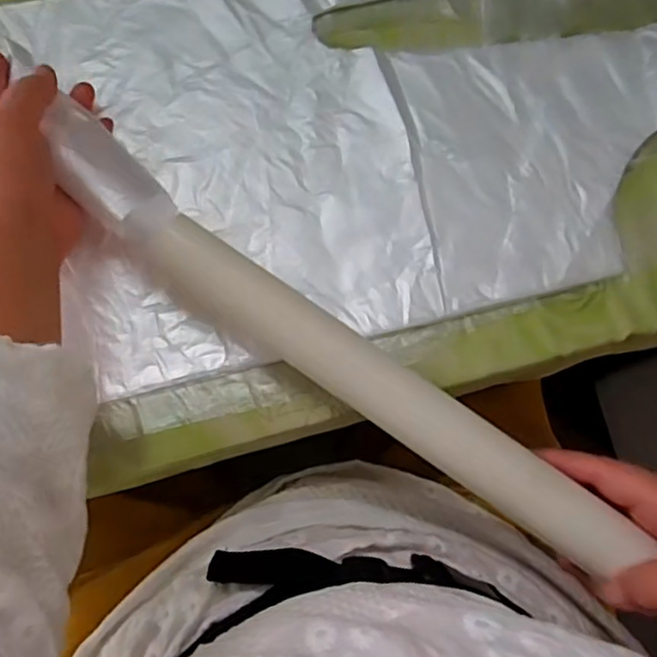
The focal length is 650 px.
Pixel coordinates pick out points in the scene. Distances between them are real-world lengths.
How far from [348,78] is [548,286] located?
0.21 metres

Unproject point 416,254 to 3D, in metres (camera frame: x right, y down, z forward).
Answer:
(0.059, -0.051, 0.447)

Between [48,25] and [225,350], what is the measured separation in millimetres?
283

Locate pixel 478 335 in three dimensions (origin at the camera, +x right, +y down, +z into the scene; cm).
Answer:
(9.9, 0.4, 44.2)

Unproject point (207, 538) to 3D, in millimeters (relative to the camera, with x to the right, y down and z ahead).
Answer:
(-84, 144, 442)

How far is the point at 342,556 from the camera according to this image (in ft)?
1.31

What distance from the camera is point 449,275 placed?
44.5 cm

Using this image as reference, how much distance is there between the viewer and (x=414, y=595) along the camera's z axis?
0.33m

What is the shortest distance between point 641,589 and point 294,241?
28.6 centimetres

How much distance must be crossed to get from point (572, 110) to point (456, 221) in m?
0.13

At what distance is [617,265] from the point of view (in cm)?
45.9

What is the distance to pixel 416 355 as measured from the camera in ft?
1.41

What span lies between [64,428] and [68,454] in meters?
0.01

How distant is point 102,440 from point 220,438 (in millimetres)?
73

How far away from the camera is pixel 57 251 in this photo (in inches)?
14.68

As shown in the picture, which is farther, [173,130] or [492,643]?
[173,130]

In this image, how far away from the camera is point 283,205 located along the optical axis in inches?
17.62

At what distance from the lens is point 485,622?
0.30 meters

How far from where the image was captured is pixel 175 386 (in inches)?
16.30

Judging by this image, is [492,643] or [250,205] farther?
[250,205]
